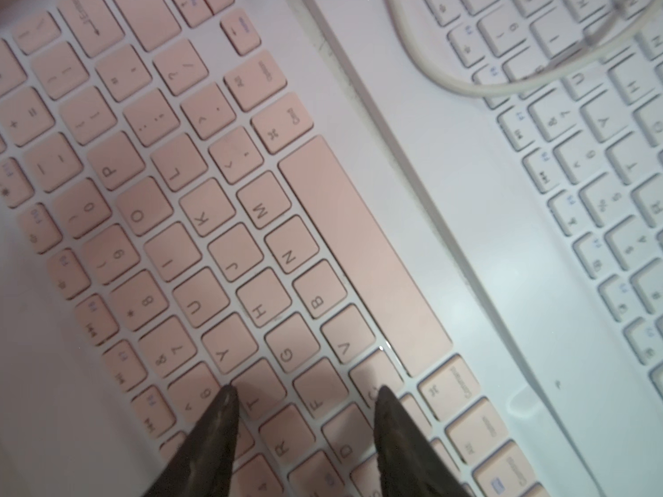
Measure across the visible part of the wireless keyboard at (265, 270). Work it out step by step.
Real size ≈ 9.6 cm
Opposite edges: (105, 368), (367, 209)
Size in pixels = √((367 − 105)² + (368 − 209)²) = 306 px
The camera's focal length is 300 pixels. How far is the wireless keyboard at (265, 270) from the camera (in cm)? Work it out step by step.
Depth = focal length × real size / size in pixels = 300 × 9.6 / 306 = 9.4 cm
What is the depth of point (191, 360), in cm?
9.4
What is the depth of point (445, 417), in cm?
9.7
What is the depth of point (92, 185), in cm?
9.6
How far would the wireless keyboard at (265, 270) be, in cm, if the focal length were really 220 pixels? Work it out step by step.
Depth = focal length × real size / size in pixels = 220 × 9.6 / 306 = 6.9 cm
